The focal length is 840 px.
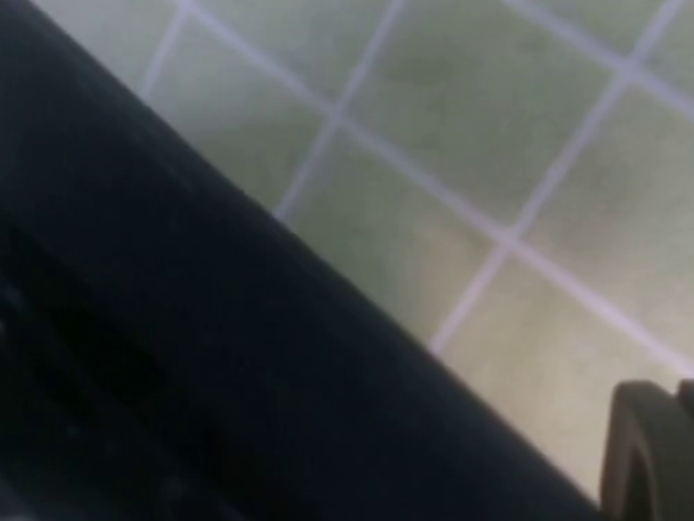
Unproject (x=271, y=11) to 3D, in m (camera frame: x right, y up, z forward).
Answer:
(-0.020, 0.064, 0.222)

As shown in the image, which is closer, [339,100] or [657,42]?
[657,42]

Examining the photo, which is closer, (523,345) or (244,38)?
(523,345)

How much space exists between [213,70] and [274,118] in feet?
0.080

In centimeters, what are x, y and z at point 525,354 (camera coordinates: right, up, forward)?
(4.1, -2.2, 19.1)

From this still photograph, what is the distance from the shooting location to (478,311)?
0.196 meters

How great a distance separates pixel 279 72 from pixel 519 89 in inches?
2.54

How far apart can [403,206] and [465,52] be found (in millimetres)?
38

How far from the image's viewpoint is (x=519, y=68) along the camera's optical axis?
0.191 metres

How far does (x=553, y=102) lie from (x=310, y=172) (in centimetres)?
6.3

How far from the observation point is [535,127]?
190 mm

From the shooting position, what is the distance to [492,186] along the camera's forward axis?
0.640ft

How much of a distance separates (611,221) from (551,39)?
42 millimetres

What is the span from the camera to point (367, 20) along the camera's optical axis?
0.684 ft

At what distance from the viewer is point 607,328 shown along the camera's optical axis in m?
0.184

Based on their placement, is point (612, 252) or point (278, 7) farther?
point (278, 7)

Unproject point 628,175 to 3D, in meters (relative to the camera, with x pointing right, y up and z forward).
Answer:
(0.060, 0.018, 0.181)

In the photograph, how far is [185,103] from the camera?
0.773ft

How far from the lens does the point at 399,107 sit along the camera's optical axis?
20.6 cm

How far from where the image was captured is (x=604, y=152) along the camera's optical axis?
0.601 ft

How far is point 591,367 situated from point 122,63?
155 mm
